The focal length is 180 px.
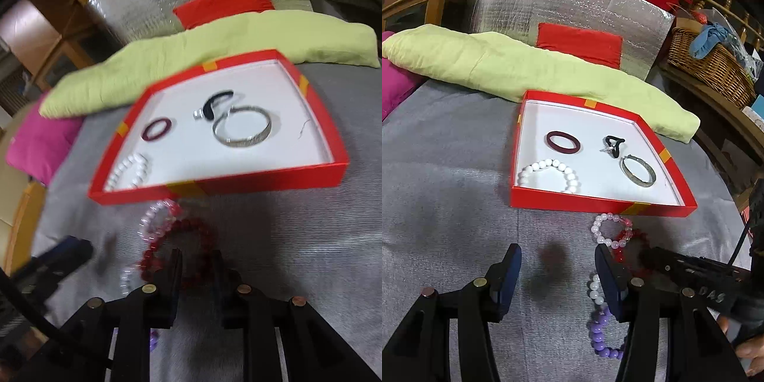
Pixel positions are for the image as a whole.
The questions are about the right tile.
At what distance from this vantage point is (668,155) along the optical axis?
304mm

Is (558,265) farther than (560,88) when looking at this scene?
No

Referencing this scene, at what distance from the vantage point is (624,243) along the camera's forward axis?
0.179 metres

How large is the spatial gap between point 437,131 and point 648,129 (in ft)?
1.328

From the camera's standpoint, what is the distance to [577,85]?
1.136 feet

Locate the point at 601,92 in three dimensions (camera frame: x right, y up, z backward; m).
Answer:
(0.071, 0.228, -0.373)

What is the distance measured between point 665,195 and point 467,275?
0.283 metres

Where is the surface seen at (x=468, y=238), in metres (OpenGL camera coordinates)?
(-0.094, -0.043, -0.139)

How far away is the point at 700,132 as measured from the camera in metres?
0.772

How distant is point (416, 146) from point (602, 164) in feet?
0.908

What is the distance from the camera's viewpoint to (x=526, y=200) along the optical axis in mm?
167

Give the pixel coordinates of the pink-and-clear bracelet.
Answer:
(611, 230)

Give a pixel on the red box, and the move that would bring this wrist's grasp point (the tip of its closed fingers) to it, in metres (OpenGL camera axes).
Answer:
(600,204), offset (0.041, 0.029, -0.057)

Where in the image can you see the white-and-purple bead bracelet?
[598, 317]

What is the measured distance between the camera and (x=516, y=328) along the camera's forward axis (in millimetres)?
105

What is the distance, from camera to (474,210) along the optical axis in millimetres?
158

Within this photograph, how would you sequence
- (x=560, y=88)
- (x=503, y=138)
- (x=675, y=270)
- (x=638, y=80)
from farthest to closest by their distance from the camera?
1. (x=638, y=80)
2. (x=560, y=88)
3. (x=503, y=138)
4. (x=675, y=270)

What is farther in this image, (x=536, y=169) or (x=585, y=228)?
(x=536, y=169)

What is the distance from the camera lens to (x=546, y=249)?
158 mm

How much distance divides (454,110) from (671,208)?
1.284ft
